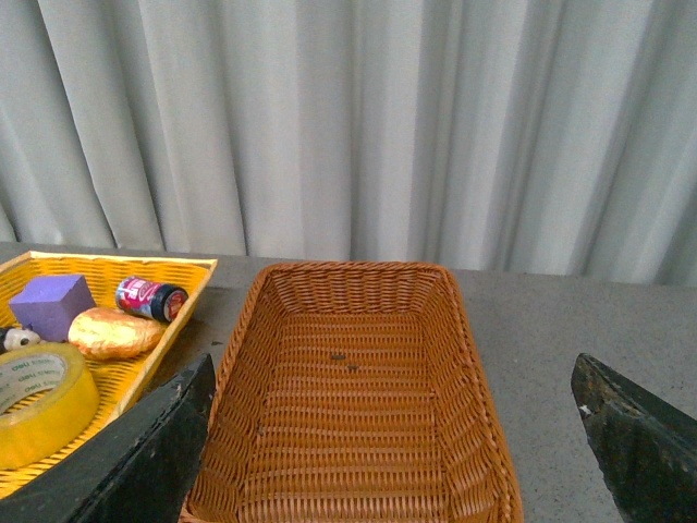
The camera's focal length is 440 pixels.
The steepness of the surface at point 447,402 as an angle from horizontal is 63°.
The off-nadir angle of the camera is 62°.
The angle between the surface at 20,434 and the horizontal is 82°.
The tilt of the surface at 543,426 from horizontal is 0°.
